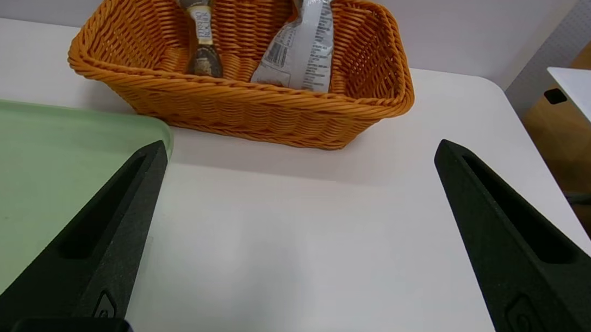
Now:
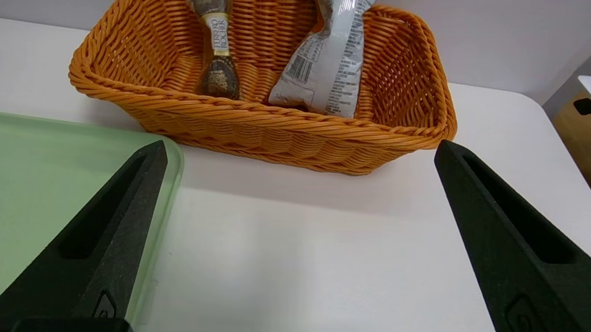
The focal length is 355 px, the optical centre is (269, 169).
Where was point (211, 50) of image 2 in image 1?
[196, 39]
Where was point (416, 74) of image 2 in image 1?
[382, 57]
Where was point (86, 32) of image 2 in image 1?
[80, 26]
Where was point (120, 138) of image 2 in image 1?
[115, 121]
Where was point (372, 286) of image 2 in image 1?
[345, 241]
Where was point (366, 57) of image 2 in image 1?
[338, 44]
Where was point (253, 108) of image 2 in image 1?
[233, 84]
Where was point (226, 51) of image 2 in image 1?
[210, 41]
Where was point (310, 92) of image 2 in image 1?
[287, 75]
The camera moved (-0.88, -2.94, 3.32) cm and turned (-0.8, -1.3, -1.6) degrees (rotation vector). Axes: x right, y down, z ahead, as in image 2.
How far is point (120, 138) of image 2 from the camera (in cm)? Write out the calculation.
Match in image 1: (115, 121)
Lens distortion: small
Without the rotation = (115, 121) rotated by (0.8, 1.3, 1.6) degrees = (126, 112)
Disparity in y = 112 - 138 = -26 px
Pixels from centre = 112 - 169 = -57 px
Depth = (focal length * move down - pixels from centre * move ahead) / disparity = (355 * (-2.94) - (-57) * 3.32) / (-26) = (-1043.7 - (-189.24)) / (-26) = -854.46 / (-26) = 32.9 cm
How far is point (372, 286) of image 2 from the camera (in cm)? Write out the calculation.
Match in image 1: (345, 241)
Lens distortion: small
Without the rotation = (345, 241) rotated by (0.8, 1.3, 1.6) degrees = (351, 238)
Disparity in y = 238 - 286 = -48 px
Pixels from centre = 238 - 169 = 69 px
Depth = (focal length * move down - pixels from centre * move ahead) / disparity = (355 * (-2.94) - 69 * 3.32) / (-48) = (-1043.7 - 229.08) / (-48) = -1272.78 / (-48) = 26.5 cm
